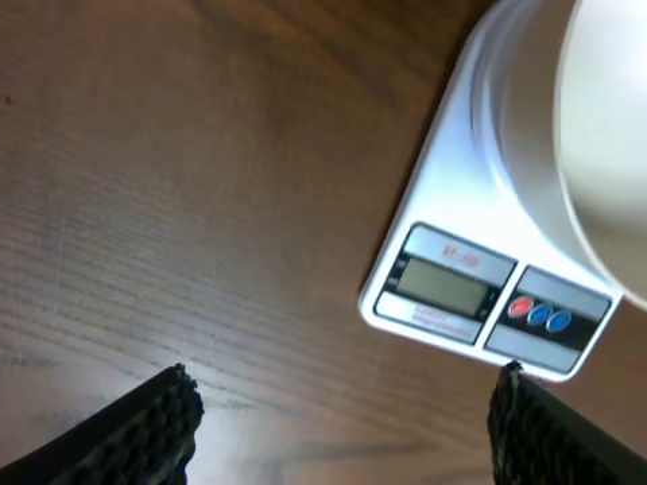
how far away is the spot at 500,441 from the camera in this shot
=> 9.2 centimetres
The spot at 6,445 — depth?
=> 22.6 centimetres
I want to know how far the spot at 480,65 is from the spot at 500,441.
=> 17.5 centimetres
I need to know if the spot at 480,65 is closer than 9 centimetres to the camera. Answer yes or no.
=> no
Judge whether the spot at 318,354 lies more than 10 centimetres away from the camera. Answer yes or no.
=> yes
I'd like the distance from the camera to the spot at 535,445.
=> 7.7 centimetres
